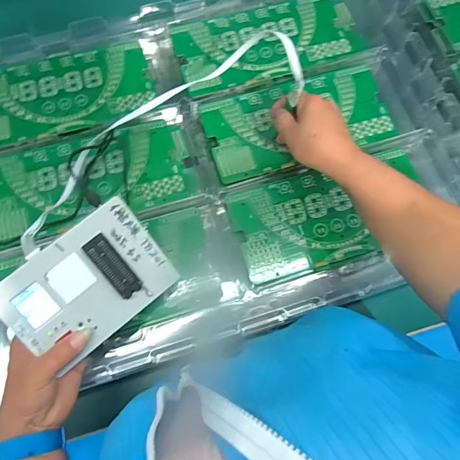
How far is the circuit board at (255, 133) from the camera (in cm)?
52.3
